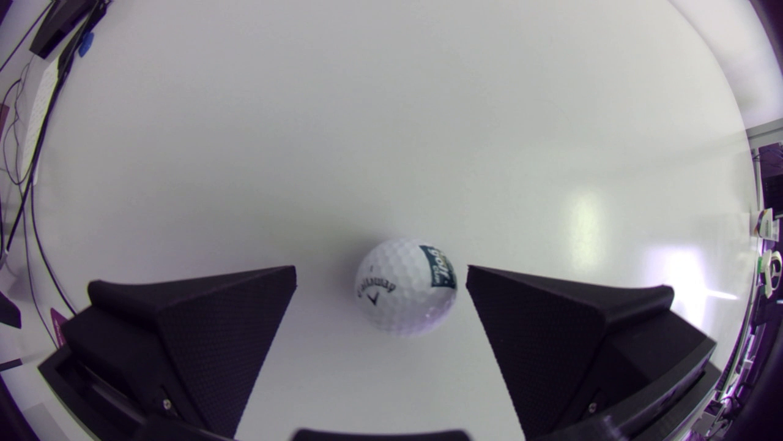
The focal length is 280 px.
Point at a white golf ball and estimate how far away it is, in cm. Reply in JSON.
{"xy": [406, 279], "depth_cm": 9.6}
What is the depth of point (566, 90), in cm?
15.0
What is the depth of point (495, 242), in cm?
14.1
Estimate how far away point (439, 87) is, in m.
0.146
